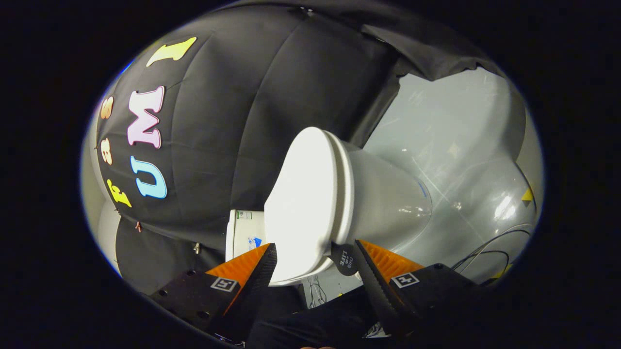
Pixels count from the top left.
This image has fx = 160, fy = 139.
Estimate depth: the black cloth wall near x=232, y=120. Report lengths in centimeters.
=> 53.0 centimetres
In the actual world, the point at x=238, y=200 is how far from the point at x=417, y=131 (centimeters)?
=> 92.6 centimetres
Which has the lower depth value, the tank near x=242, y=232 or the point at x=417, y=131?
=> the point at x=417, y=131
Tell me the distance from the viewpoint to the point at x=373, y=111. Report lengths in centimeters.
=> 56.9 centimetres
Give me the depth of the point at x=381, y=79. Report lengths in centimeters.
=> 48.7 centimetres
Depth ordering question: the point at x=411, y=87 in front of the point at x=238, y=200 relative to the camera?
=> yes
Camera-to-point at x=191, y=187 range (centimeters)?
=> 70.9 centimetres
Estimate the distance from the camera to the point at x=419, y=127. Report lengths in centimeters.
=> 35.6 centimetres
